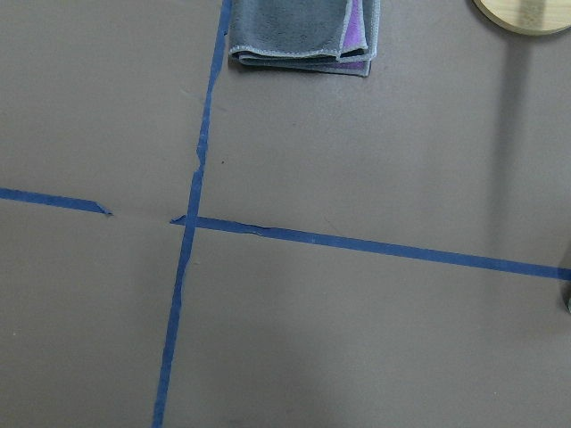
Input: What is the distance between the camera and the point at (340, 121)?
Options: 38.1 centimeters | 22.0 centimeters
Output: 38.1 centimeters
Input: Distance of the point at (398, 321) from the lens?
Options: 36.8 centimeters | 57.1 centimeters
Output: 36.8 centimeters
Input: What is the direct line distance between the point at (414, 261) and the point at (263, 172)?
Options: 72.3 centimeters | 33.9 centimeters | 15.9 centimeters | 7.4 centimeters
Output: 15.9 centimeters
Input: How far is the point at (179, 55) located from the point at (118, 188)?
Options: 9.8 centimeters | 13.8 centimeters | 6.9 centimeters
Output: 13.8 centimeters
